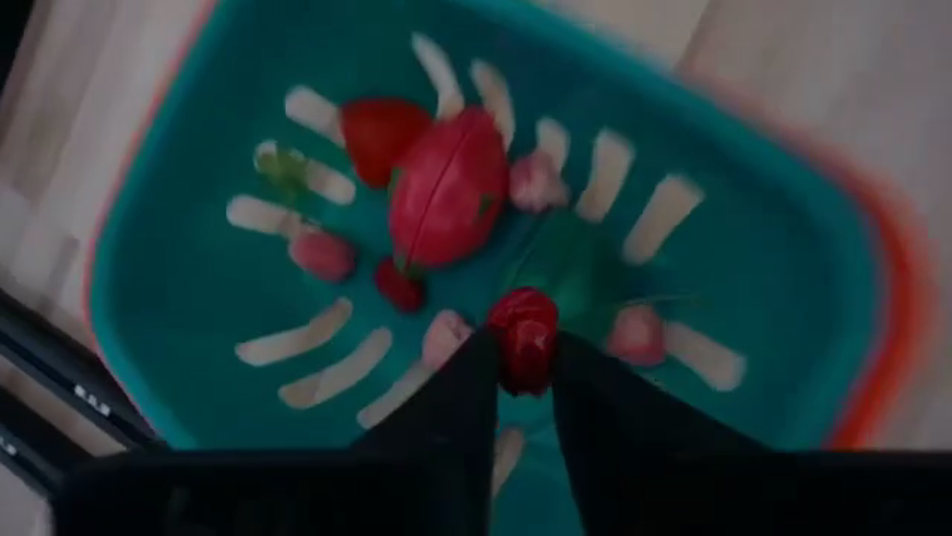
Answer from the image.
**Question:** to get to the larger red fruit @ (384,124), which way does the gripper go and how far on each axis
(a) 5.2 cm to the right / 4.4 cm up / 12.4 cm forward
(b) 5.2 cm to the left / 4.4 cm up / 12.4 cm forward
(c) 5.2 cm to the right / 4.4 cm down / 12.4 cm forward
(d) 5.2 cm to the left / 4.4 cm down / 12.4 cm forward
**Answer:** b

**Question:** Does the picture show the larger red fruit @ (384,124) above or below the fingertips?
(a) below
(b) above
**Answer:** b

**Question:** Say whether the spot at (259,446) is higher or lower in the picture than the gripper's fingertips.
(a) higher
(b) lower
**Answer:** b

